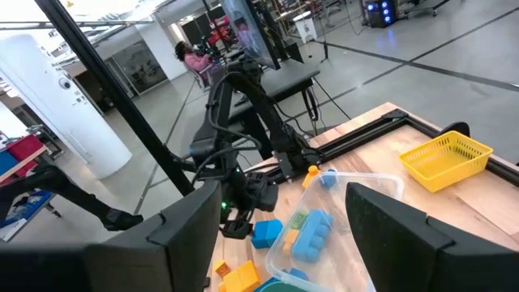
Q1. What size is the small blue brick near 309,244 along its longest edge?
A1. I make the small blue brick near 309,244 about 125 millimeters.

